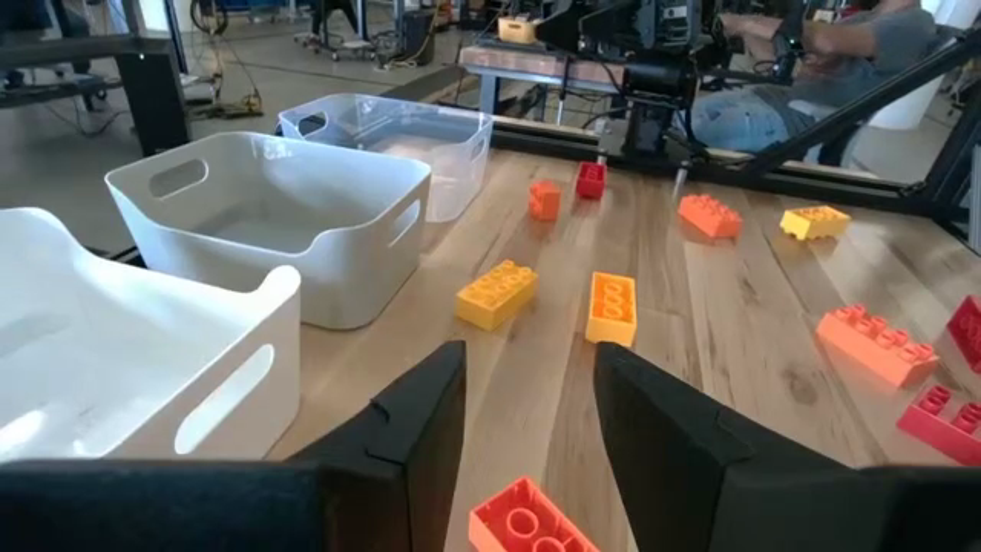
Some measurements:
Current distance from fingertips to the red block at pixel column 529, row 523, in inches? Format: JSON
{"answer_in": 4.9}
